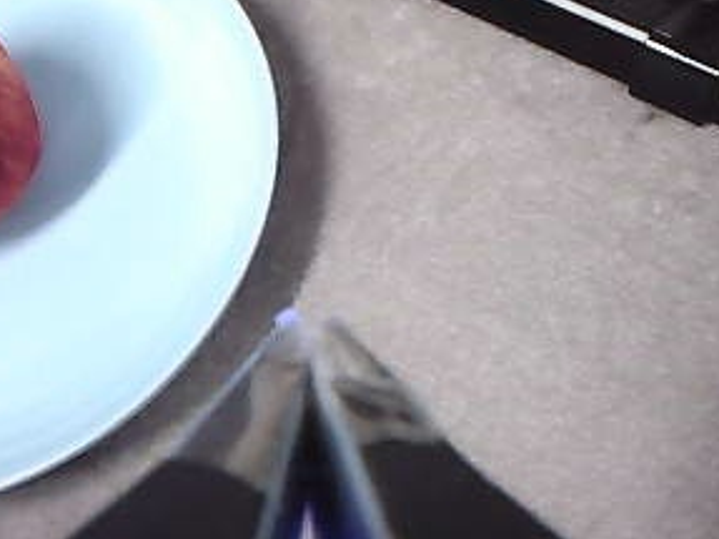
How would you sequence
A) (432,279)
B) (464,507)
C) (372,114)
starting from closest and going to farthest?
(464,507)
(432,279)
(372,114)

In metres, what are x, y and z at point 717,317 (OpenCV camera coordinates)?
(0.095, 0.012, 0.310)

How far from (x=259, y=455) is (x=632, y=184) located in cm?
24.7

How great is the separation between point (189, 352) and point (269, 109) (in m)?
0.076

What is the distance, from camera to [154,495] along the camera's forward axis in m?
0.092

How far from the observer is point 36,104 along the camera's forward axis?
354 mm

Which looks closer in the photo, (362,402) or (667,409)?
(362,402)

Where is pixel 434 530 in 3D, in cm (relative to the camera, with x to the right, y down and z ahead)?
(0.6, 1.9, 8.8)

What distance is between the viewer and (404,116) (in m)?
0.343

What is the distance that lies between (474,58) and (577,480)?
130mm

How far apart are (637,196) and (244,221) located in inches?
4.42

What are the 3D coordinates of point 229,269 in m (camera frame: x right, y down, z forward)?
(-0.035, 0.000, 0.308)

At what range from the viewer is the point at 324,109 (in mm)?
347

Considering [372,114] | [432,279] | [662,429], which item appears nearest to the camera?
[662,429]

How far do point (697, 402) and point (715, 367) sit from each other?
0.011 meters

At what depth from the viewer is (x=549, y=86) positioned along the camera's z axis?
342 mm

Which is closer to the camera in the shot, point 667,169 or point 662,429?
point 662,429

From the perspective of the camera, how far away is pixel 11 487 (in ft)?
0.948

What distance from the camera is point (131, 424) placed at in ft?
1.031

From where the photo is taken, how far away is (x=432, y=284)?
321 millimetres

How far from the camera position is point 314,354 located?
0.123 meters

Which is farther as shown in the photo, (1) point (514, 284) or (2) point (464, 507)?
(1) point (514, 284)

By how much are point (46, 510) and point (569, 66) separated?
0.648 feet
